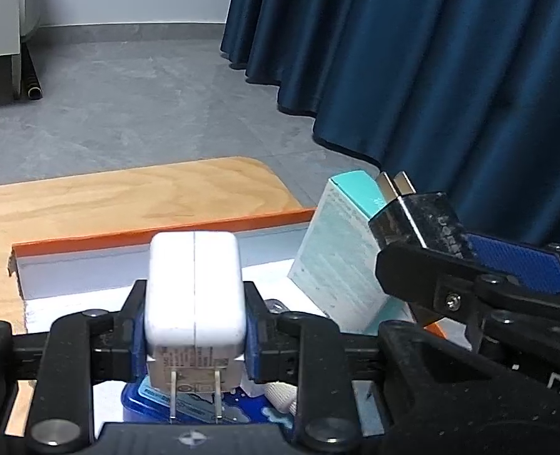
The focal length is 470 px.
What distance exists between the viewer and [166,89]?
129.5 centimetres

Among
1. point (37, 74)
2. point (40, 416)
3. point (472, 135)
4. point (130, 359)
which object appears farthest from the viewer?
point (37, 74)

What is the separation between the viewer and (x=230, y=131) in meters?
1.202

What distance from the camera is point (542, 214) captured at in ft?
2.665

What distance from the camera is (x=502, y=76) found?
0.814 metres

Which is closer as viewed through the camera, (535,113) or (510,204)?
(535,113)

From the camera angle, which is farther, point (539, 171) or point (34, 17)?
point (34, 17)

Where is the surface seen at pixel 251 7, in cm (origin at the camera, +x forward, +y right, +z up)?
(137.4, -7.5, 69.6)

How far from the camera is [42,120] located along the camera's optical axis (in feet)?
3.338

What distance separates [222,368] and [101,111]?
44.76 inches

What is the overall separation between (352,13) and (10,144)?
88.6 cm

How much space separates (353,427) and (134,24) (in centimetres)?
165.8

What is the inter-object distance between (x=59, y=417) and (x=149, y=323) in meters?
0.054

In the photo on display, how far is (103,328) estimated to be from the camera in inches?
3.99

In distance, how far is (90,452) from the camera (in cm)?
5.4

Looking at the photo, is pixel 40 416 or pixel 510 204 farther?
pixel 510 204

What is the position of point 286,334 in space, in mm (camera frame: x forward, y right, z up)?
(107, 2, -25)

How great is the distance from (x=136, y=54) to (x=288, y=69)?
1.739 feet

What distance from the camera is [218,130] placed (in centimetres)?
119.5

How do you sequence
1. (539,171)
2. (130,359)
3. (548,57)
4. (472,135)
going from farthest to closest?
1. (472,135)
2. (539,171)
3. (548,57)
4. (130,359)

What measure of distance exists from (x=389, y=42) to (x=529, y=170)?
481 millimetres

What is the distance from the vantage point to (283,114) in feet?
4.437

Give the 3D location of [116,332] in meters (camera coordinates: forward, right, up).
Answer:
(0.104, -0.038, -0.025)
